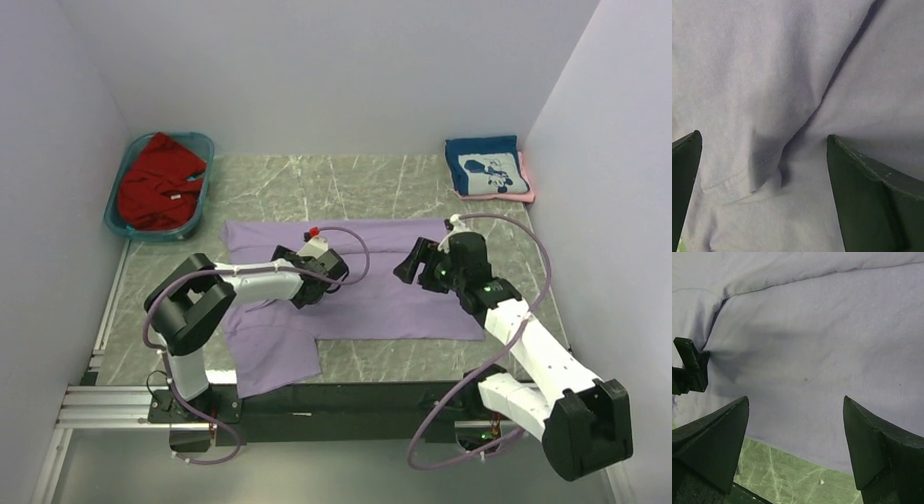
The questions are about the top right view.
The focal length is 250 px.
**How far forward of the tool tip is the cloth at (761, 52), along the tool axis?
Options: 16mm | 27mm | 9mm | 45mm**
45mm

